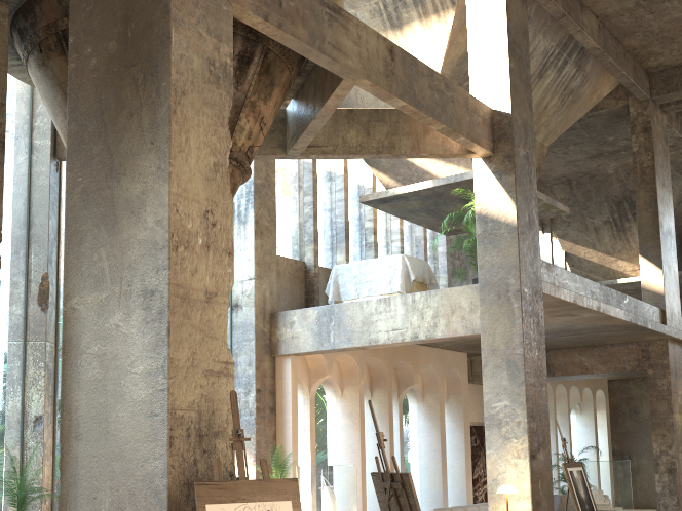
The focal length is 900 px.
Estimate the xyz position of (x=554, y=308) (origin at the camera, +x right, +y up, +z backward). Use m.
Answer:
(3.25, -0.81, -13.79)

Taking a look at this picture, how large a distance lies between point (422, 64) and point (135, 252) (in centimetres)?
596

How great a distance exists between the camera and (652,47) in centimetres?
1782

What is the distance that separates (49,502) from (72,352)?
5882 mm

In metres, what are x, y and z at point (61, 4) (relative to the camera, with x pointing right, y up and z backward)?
(-2.78, 2.48, -9.16)

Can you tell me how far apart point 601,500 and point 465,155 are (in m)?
35.3

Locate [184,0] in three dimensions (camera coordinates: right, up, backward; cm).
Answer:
(-108, 175, -638)

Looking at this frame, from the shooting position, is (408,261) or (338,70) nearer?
(338,70)

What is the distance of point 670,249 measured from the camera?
18.7 m

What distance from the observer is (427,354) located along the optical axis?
18180mm

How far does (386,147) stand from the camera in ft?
40.5

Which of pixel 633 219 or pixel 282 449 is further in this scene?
pixel 633 219

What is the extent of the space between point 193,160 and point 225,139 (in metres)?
0.40

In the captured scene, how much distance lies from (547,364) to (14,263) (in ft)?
83.9

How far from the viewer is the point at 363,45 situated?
9979 millimetres

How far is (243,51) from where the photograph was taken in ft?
31.2

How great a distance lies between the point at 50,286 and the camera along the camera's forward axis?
11.7 m

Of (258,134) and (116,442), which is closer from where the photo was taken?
(116,442)

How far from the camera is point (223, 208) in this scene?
638cm

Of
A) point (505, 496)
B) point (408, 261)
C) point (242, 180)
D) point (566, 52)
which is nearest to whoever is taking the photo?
point (242, 180)

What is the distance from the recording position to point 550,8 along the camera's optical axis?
15.1m

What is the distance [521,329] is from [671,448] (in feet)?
24.5

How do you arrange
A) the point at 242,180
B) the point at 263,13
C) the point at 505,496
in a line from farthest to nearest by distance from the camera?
the point at 505,496, the point at 242,180, the point at 263,13
